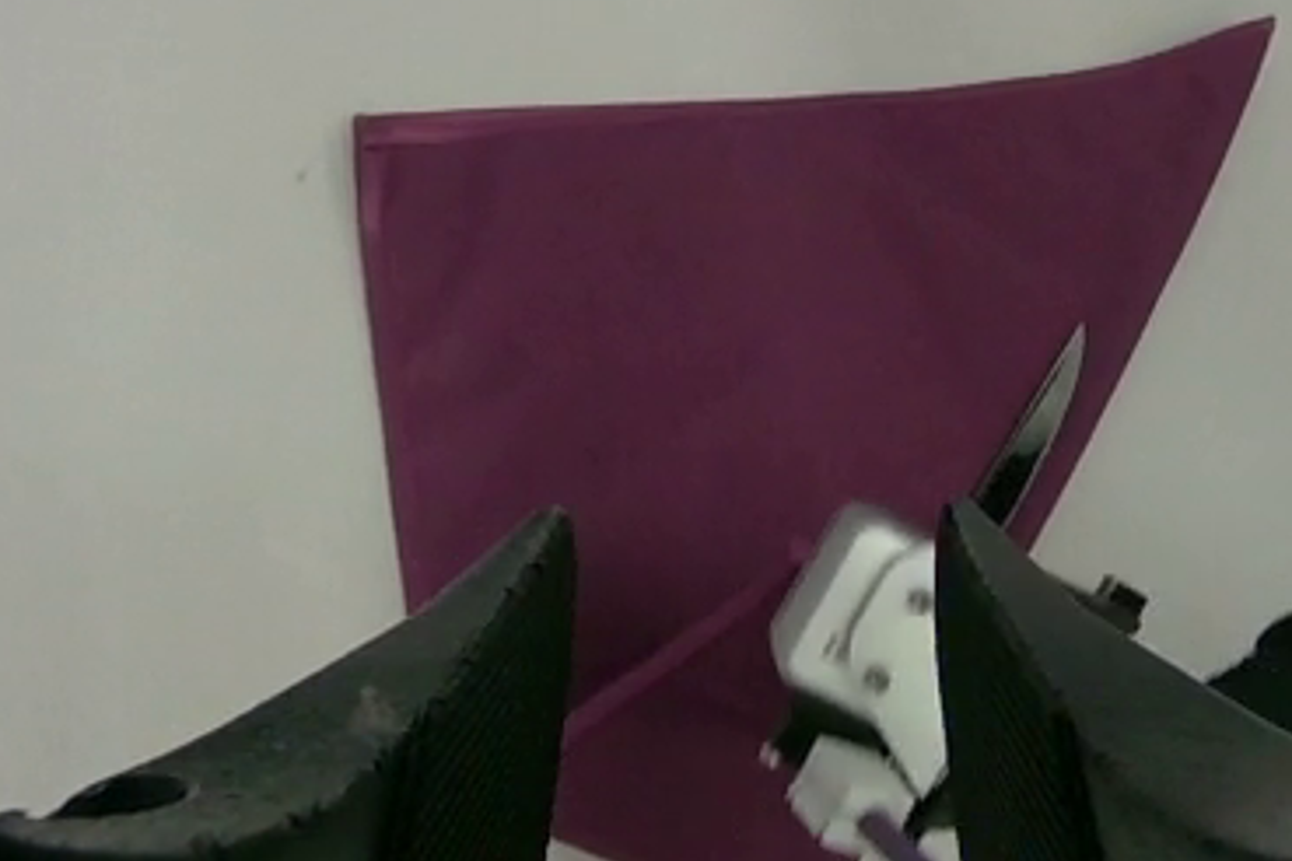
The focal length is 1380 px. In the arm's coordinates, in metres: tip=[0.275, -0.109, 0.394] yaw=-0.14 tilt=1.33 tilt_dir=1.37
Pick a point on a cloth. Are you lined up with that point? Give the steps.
Cloth: at (695, 327)
Spot straight below the gripper: (485, 841)
Gap right in the picture ≈ 0.072 m
Gap up in the picture ≈ 0.208 m
Picture right, in the arm's axes = (cos(yaw), sin(yaw)) = (cos(-0.14), sin(-0.14)) = (0.990, -0.140)
Picture up, in the arm's axes = (-sin(yaw), cos(yaw)) = (0.140, 0.990)
Move = gap right × picture right + gap up × picture up = 0.072 × (0.990, -0.140) + 0.208 × (0.140, 0.990) = (0.100, 0.196) m
Goal = tip + move = (0.275, -0.109) + (0.100, 0.196) = (0.375, 0.087) m
Distance to move = √(0.100² + 0.196²) = 0.220 m
Lined up (within 0.02 m)? 0.220 ≥ 0.02, so no
